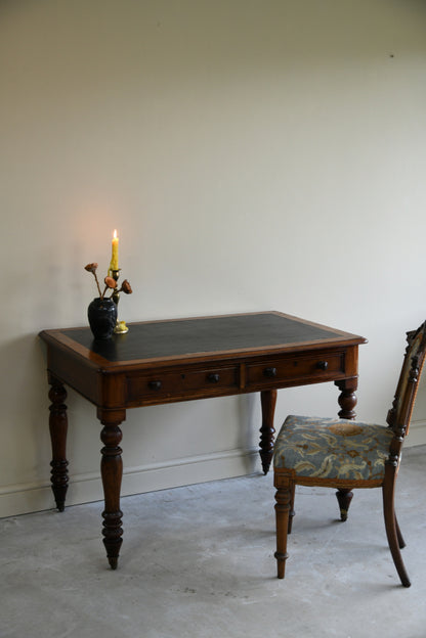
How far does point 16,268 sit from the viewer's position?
3.08 meters

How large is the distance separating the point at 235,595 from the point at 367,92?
95.6 inches

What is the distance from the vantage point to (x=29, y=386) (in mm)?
3170

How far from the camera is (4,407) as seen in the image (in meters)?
3.14

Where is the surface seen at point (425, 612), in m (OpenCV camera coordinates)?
(0.68, 0.95, 2.45)

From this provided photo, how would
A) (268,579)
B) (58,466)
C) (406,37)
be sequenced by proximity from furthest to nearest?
1. (406,37)
2. (58,466)
3. (268,579)

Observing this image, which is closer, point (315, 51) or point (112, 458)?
point (112, 458)

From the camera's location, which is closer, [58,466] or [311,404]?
[58,466]

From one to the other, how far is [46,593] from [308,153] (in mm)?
2237

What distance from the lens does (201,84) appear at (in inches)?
130

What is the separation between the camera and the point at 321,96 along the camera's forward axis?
3592mm

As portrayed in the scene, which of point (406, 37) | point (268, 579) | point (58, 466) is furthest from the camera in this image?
point (406, 37)

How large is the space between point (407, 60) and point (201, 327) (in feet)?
5.76

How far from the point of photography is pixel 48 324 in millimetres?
3160

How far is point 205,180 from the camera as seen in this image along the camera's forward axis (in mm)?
3387

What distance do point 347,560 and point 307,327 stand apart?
0.96 m

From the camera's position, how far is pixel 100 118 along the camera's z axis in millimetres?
3135

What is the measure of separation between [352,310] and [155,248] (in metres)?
1.11

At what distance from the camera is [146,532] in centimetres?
303

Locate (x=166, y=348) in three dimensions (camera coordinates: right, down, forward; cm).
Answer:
(-17, 11, 284)

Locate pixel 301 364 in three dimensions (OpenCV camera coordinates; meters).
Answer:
(0.34, 0.18, 2.96)

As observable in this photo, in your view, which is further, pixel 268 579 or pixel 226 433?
pixel 226 433

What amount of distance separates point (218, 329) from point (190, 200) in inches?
23.9
